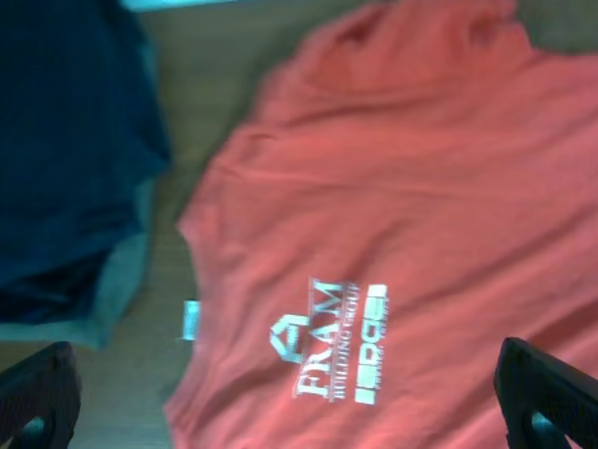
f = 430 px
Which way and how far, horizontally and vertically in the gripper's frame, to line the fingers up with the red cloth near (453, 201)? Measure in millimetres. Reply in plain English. The sideways and vertical offset from the gripper's axis to the red cloth near (453, 201) is 135 millimetres right and 77 millimetres down.
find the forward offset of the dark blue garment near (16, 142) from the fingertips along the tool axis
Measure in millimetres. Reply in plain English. Depth-wise, along the approach, the dark blue garment near (16, 142) lies in front of the fingers by 272 millimetres.
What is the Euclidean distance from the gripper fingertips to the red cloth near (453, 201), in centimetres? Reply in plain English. The red cloth near (453, 201) lies roughly 29.7 centimetres from the fingertips.
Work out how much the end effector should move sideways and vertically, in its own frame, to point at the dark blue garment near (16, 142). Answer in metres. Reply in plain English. To line the gripper up with the dark blue garment near (16, 142) in its own frame, it should move 0.227 metres left and 0.033 metres down.
